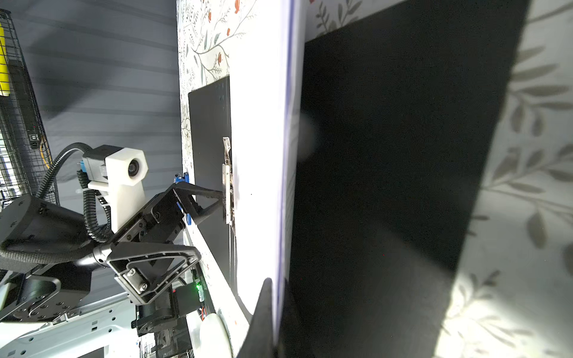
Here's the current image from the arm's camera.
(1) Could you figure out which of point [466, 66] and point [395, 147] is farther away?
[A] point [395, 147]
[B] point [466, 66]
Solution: [A] point [395, 147]
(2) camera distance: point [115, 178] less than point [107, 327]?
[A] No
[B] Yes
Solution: [B] Yes
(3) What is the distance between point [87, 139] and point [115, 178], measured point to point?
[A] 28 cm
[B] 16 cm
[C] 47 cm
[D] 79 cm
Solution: [C] 47 cm
